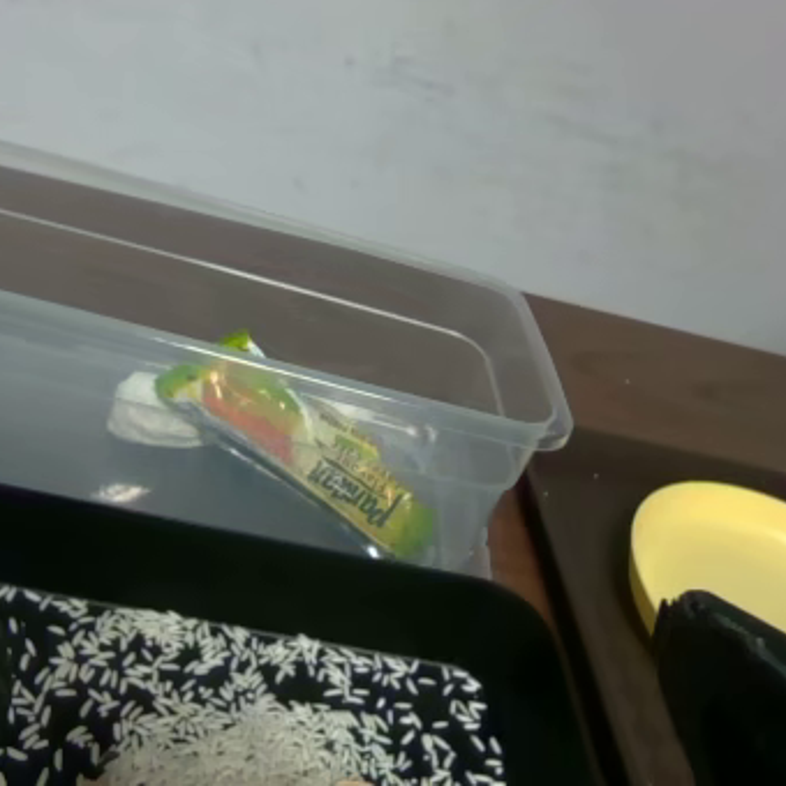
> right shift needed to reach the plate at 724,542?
yes
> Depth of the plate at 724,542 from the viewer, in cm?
40.4
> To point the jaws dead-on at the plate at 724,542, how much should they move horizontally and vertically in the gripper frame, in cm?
21.5 to the right and 18.9 down
